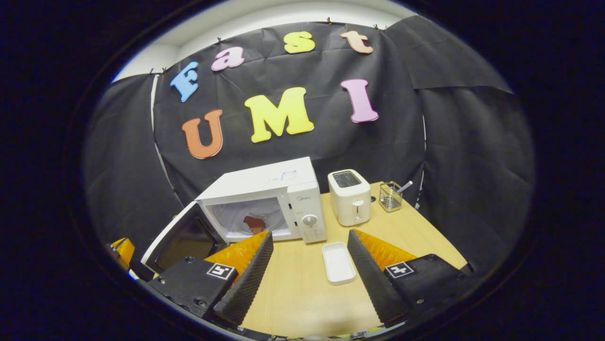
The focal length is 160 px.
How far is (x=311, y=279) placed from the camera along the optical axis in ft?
1.085

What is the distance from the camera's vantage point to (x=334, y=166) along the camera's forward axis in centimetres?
85.4

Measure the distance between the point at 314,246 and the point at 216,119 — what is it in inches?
35.41

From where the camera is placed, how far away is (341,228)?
1.727 feet

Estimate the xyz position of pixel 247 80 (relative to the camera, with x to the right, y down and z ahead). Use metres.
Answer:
(-0.335, -0.622, 0.677)

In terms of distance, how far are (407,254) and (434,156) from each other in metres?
0.960

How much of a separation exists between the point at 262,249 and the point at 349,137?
2.641 feet

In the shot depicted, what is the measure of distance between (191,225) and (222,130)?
647 mm

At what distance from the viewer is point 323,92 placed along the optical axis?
726 mm

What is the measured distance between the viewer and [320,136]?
806mm

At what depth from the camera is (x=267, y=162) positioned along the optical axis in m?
0.856

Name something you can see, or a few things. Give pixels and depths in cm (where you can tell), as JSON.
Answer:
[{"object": "microwave oven", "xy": [265, 190], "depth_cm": 41.0}, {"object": "wooden table", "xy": [303, 284], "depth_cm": 31.6}, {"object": "empty white rectangular tray", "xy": [338, 263], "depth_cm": 36.0}, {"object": "wire holder", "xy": [390, 195]}, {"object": "white toaster", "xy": [349, 196], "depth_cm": 47.6}]

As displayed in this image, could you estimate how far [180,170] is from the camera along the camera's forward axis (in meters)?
0.807

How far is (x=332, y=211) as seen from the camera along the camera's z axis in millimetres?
634

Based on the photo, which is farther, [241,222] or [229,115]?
[229,115]

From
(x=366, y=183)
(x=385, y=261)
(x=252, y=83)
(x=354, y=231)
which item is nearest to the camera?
(x=385, y=261)

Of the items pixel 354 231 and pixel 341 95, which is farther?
pixel 341 95

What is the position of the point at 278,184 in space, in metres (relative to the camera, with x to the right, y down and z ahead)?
(-0.077, 0.031, 0.427)
